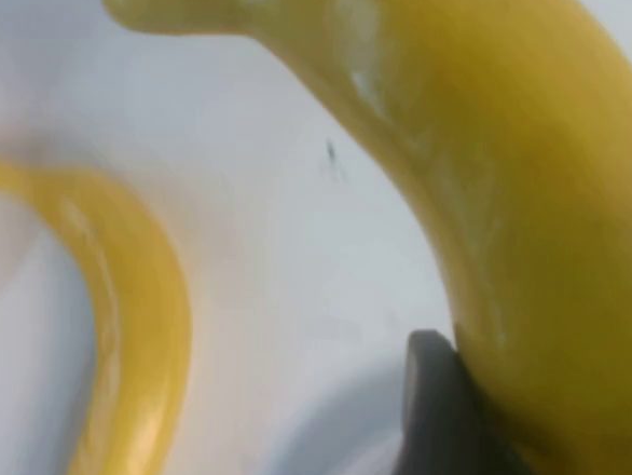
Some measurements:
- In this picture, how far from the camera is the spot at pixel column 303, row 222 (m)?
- 0.273 m
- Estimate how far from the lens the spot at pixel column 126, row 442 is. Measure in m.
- 0.257 m
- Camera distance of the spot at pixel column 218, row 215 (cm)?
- 26.8 cm
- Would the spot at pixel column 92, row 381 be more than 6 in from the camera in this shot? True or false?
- true
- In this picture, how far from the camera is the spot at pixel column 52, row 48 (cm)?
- 26.2 cm
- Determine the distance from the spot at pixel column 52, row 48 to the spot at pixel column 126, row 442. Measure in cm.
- 16.1 cm
